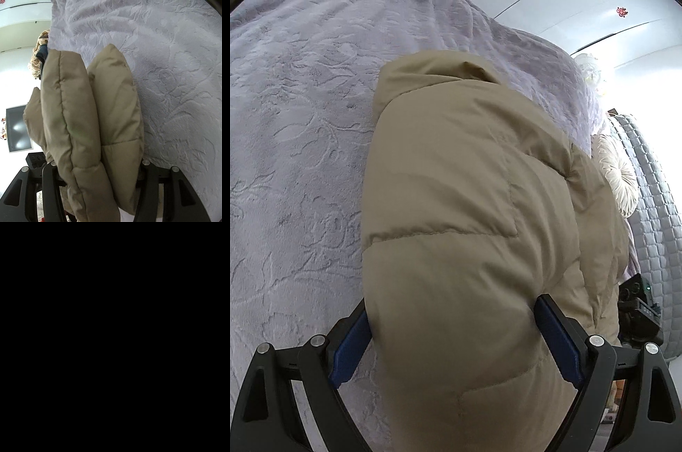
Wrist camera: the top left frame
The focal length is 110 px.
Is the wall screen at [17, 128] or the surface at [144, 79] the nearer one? The surface at [144, 79]
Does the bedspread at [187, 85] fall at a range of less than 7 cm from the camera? No
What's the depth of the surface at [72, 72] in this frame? 7.6 cm
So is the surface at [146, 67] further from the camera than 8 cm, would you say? Yes
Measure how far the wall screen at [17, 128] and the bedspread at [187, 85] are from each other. 190.1 cm
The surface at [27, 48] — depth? 169.8 cm
